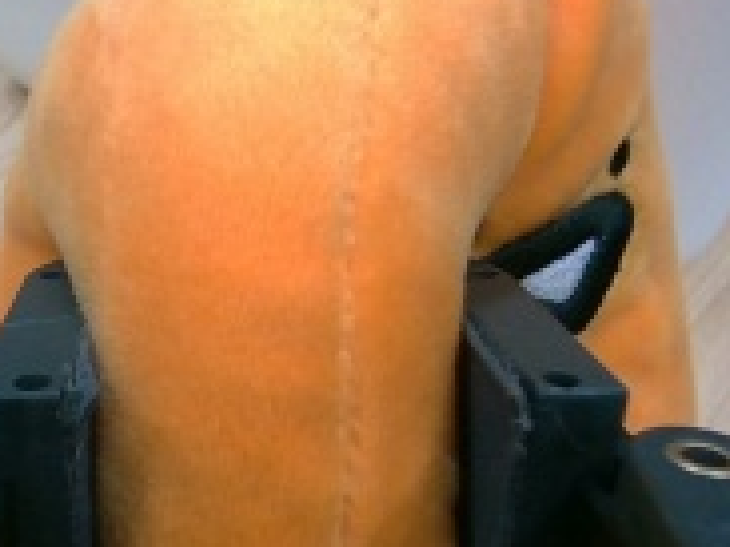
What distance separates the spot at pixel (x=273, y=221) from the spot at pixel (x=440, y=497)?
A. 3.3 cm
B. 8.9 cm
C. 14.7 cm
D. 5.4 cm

A. 3.3 cm

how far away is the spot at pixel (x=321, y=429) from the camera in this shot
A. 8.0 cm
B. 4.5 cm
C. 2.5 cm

A. 8.0 cm

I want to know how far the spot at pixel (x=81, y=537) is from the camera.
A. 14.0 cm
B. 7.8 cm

B. 7.8 cm

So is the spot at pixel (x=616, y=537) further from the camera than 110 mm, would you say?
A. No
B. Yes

A. No

